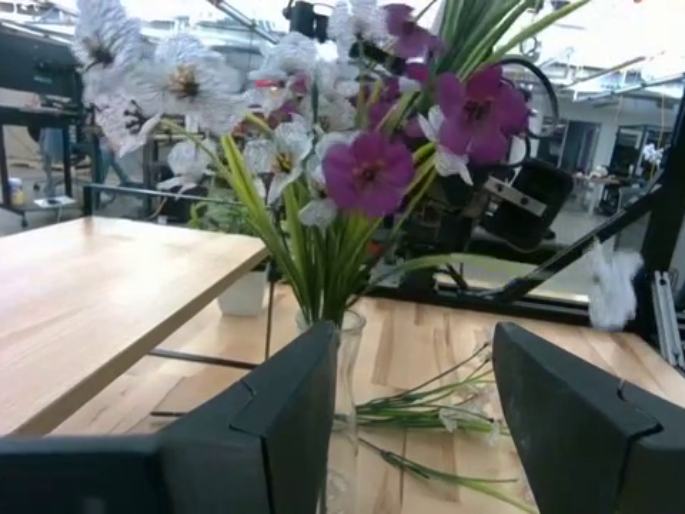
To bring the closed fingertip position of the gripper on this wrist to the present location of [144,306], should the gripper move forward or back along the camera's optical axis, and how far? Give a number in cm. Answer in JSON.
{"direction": "forward", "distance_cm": 18.9}

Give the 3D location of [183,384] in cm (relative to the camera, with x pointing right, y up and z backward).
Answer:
(-16.0, -12.9, -47.5)

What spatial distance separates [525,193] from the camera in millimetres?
325

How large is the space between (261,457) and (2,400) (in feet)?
0.61

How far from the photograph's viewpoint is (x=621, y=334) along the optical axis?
2.355 ft

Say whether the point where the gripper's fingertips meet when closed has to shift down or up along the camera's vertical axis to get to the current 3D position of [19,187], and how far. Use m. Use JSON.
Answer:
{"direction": "up", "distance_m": 0.538}

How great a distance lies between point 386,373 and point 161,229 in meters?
0.29

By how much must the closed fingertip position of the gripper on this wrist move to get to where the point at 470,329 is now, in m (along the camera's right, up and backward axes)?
(0.174, -0.088, -0.572)

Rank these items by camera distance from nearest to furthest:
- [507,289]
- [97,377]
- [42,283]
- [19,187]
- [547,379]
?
[547,379], [97,377], [42,283], [507,289], [19,187]

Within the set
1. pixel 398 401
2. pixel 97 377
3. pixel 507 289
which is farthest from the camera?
pixel 507 289

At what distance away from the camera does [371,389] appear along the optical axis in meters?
0.50

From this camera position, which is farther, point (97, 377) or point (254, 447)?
point (97, 377)

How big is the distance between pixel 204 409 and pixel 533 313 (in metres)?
0.77

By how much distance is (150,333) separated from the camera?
0.27m

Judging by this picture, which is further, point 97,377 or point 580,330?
point 580,330

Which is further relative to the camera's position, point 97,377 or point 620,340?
point 620,340

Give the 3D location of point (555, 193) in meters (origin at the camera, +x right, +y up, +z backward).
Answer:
(0.150, 0.045, -0.316)

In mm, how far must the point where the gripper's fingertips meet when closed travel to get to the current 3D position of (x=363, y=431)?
346

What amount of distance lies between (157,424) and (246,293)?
24.7 centimetres

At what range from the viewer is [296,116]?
0.22 metres

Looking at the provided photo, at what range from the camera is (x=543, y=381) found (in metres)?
0.08

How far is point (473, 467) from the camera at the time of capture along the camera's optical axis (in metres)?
0.39

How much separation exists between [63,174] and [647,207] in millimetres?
3778

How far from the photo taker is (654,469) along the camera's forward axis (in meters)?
0.05

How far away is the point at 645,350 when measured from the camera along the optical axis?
0.67 metres

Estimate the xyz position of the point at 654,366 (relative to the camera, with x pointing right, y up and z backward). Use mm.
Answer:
(438, -153, -614)
